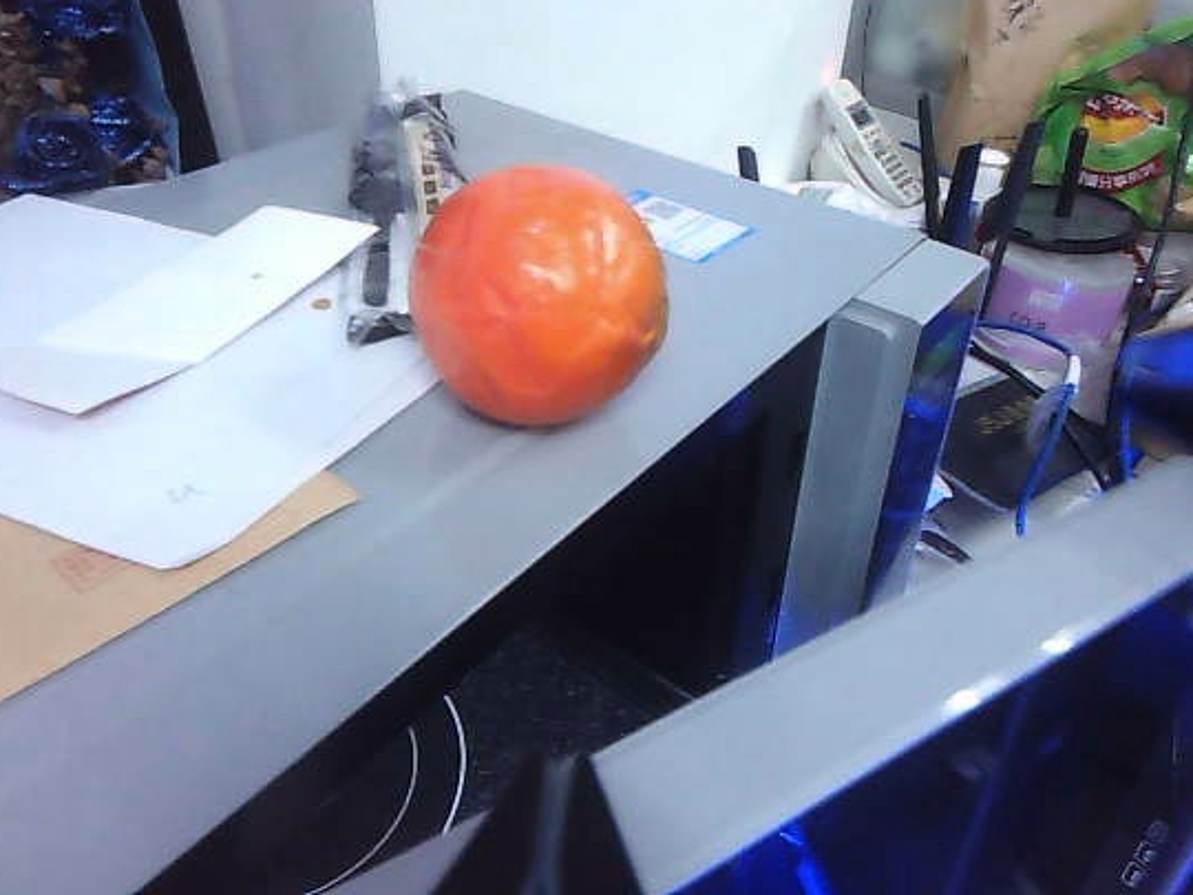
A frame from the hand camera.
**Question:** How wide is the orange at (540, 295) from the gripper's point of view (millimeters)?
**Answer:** 73

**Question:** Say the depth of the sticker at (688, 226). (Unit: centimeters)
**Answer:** 43.9

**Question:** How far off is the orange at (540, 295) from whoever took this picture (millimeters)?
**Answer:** 268

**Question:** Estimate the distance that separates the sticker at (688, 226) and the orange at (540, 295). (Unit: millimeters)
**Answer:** 182

